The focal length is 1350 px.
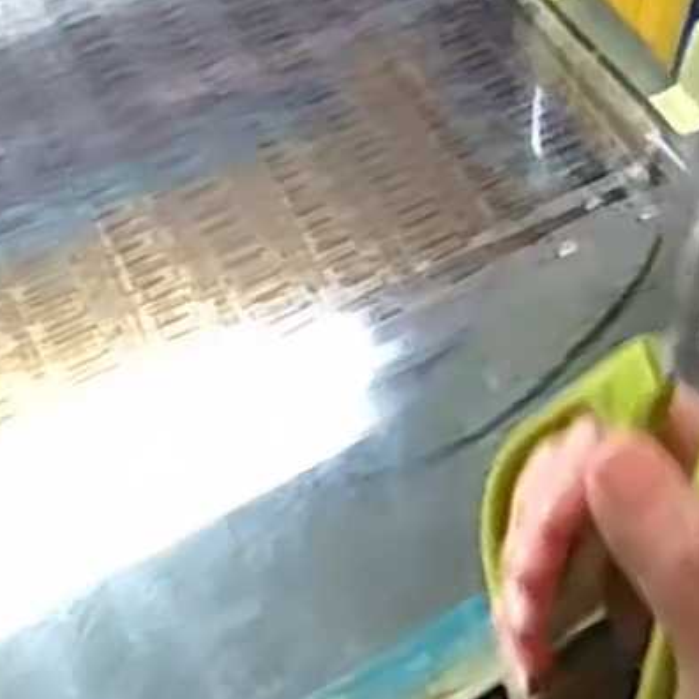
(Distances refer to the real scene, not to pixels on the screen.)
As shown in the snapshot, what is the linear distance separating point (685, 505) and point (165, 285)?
7.75 inches

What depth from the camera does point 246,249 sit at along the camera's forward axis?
421 mm

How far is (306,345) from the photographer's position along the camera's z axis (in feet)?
1.313

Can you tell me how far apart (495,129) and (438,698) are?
7.48 inches

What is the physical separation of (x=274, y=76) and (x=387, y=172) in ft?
0.183

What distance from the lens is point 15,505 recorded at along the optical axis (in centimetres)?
37.3

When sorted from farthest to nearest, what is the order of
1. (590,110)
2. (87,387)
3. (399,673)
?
(590,110)
(87,387)
(399,673)

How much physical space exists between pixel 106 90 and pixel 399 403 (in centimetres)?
15.8

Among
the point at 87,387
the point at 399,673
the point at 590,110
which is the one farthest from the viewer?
the point at 590,110

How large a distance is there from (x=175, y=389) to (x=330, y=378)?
44 mm

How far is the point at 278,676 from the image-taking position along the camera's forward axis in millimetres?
355

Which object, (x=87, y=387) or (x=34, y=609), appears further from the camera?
(x=87, y=387)

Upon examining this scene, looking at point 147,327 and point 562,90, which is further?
point 562,90

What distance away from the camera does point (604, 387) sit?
11.75 inches

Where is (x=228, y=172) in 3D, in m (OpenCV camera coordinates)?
(-0.039, -0.057, 0.437)

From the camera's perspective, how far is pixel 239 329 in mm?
403

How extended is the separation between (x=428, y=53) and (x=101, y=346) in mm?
160

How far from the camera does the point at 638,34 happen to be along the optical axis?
0.474 meters

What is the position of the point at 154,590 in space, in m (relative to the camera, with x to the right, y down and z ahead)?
(-0.049, 0.061, 0.358)

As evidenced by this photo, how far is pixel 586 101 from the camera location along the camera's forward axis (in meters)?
0.453

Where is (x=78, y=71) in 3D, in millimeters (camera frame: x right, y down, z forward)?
(-93, -95, 462)

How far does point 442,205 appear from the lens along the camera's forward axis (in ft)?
1.416

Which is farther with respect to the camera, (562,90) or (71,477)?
(562,90)
